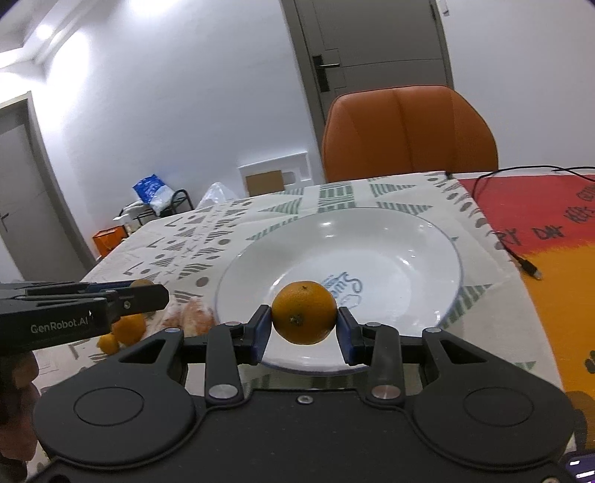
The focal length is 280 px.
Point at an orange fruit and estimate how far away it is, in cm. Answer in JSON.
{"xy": [304, 309], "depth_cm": 12.7}
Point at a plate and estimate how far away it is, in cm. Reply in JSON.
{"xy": [389, 265], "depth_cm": 25.4}
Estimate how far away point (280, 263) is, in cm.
28.8
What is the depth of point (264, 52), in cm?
132.6
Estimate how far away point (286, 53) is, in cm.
131.9
